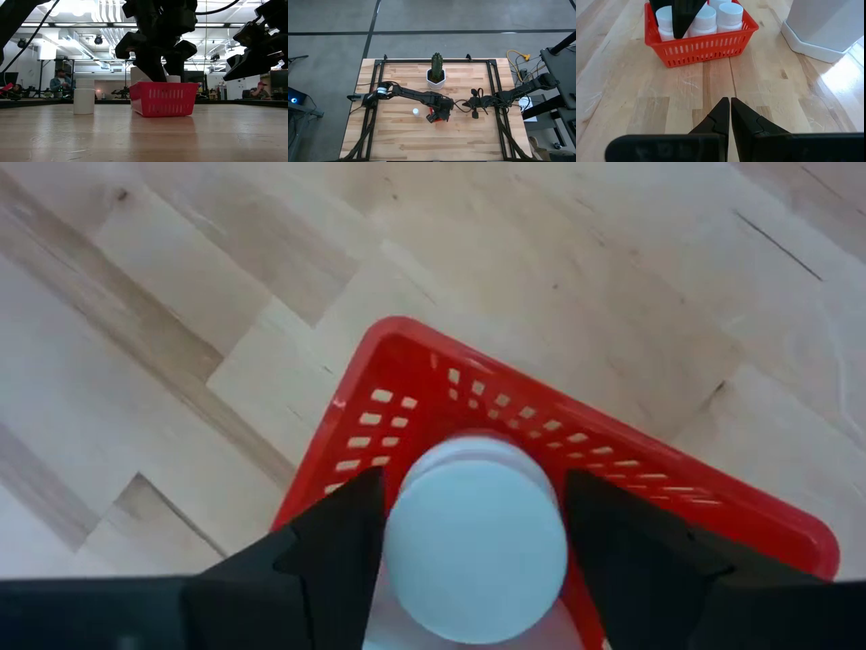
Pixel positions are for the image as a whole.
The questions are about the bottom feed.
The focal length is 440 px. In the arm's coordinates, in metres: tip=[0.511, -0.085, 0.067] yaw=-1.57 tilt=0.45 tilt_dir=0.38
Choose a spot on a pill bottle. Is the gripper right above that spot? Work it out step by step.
Pill bottle: at (472, 535)
Where the gripper would land: (477, 487)
Offset right in the image ≈ 0.001 m
Offset up in the image ≈ -0.006 m
Image right, in the arm's axes = (cos(yaw), sin(yaw)) = (cos(-1.57), sin(-1.57)) = (0.001, -1.000)
Image up, in the arm's axes = (-sin(yaw), cos(yaw)) = (1.000, 0.001)
Move = offset right × image right + offset up × image up = 0.001 × (0.001, -1.000) + (-0.006) × (1.000, 0.001) = (-0.006, -0.001) m
Goal = tip + move = (0.511, -0.085) + (-0.006, -0.001) = (0.505, -0.086) m
Distance to move = √((-0.006)² + (-0.001)²) = 0.006 m
Lined up (within 0.02 m)? 0.006 < 0.02, so yes
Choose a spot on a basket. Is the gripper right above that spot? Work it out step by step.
Basket: at (405, 345)
Where the gripper would land: (477, 487)
Offset right in the image ≈ -0.016 m
Offset up in the image ≈ 0.034 m
Image right, in the arm's axes = (cos(yaw), sin(yaw)) = (cos(-1.57), sin(-1.57)) = (0.001, -1.000)
Image up, in the arm's axes = (-sin(yaw), cos(yaw)) = (1.000, 0.001)
Move = offset right × image right + offset up × image up = -0.016 × (0.001, -1.000) + 0.034 × (1.000, 0.001) = (0.034, 0.016) m
Goal = tip + move = (0.511, -0.085) + (0.034, 0.016) = (0.545, -0.069) m
Distance to move = √(0.034² + 0.016²) = 0.038 m
Lined up (within 0.02 m)? 0.038 ≥ 0.02, so no
